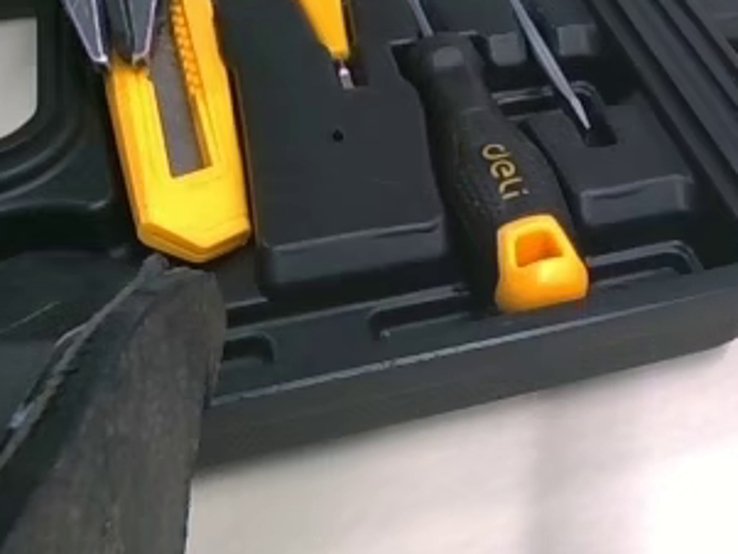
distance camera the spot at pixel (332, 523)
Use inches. I'd estimate 6.7 inches.
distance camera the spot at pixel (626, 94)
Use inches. I'd estimate 9.1 inches.
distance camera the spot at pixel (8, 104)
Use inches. I'd estimate 9.6 inches.
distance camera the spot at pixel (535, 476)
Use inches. I'd estimate 6.9 inches.
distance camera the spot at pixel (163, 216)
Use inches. I'd estimate 7.9 inches.
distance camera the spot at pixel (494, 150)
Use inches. I'd estimate 8.2 inches.
